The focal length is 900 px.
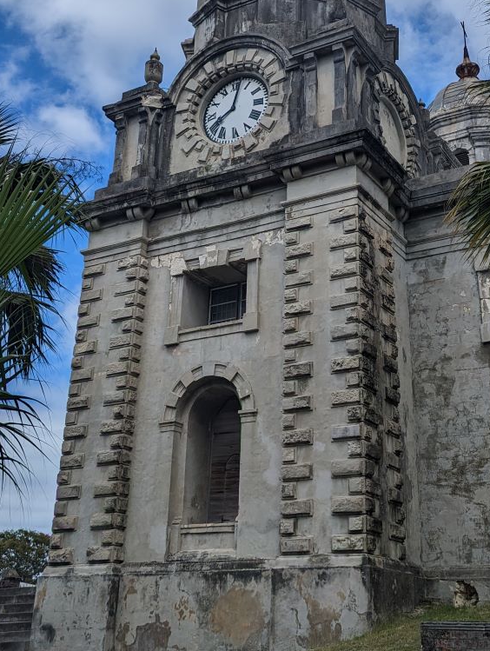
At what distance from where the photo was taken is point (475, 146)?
32.7 m

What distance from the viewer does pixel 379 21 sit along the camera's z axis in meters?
21.7

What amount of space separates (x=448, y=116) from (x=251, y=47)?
16.2m

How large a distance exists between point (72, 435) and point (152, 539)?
2719 mm

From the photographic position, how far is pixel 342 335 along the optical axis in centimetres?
1597

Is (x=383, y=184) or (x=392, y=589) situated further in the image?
(x=383, y=184)

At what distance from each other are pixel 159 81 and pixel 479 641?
15.3 m

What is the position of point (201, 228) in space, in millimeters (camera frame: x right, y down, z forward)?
(-893, -2032, 18740)

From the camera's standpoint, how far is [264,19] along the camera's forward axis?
67.0ft

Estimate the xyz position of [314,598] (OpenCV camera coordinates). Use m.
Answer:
(1.10, 4.25, 14.72)

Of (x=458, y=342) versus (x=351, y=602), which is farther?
(x=458, y=342)

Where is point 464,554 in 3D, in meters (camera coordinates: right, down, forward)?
(3.97, 4.11, 16.70)

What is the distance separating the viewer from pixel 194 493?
17.8 metres

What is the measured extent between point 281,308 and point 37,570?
2927 centimetres

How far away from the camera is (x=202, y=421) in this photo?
1852 centimetres

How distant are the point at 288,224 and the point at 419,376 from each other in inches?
159

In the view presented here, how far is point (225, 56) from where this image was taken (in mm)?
19974

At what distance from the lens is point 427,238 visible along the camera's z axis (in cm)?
1879

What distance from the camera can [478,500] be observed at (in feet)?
55.2

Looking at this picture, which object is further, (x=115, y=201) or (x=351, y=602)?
(x=115, y=201)

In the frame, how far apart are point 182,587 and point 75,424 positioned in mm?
4051
